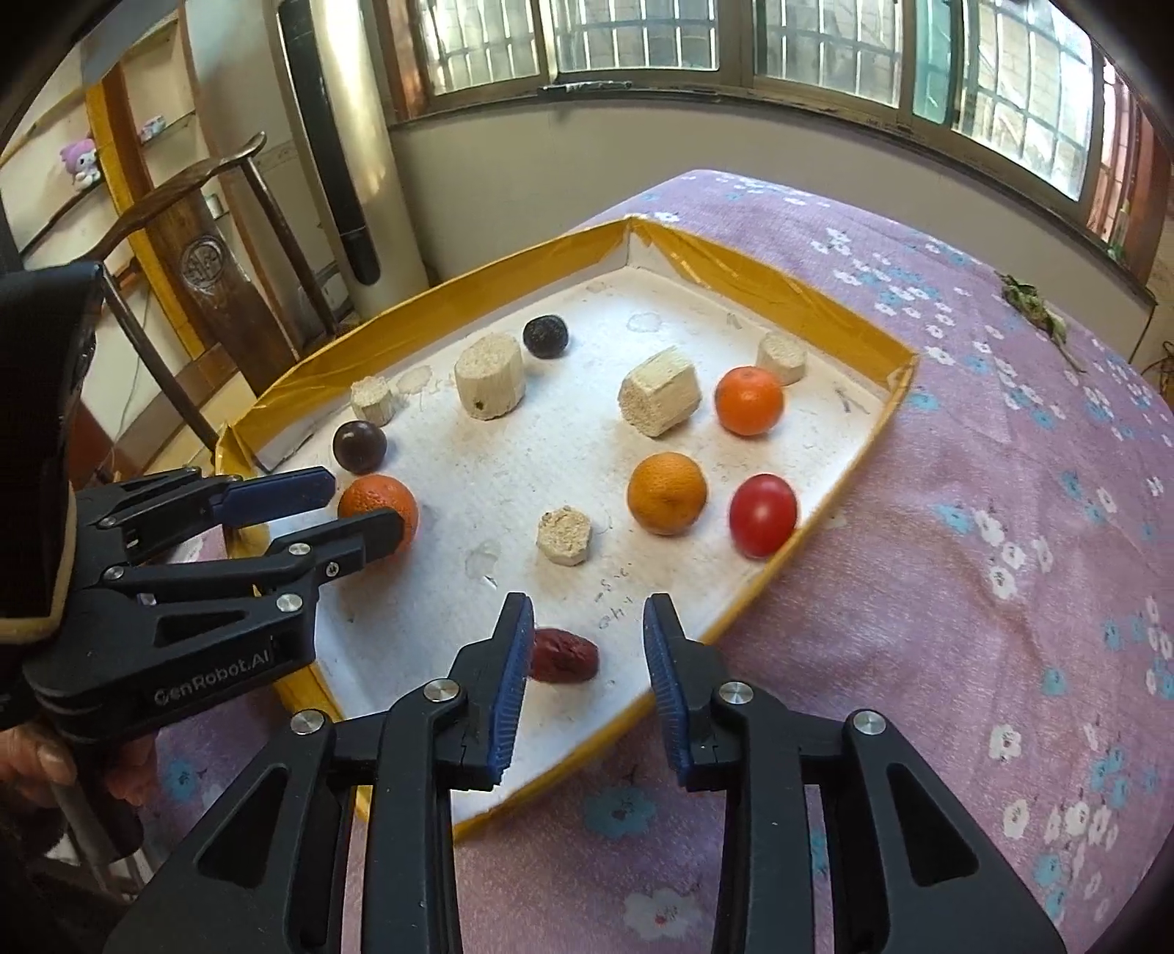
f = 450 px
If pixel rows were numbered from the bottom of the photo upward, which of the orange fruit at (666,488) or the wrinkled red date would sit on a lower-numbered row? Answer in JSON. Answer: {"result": "the wrinkled red date"}
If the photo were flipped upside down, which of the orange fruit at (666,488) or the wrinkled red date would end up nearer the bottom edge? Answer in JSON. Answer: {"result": "the orange fruit"}
